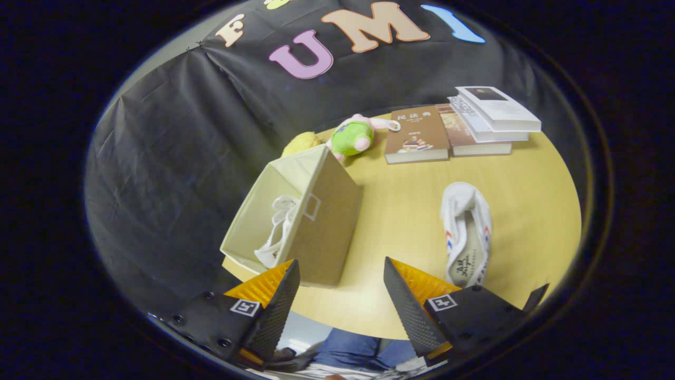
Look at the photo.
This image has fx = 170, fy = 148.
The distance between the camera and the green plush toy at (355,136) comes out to 0.44 metres.
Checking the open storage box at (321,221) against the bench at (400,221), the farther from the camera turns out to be the bench.
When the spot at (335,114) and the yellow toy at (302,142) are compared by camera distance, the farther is the spot at (335,114).
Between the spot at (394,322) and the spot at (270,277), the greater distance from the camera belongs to the spot at (394,322).
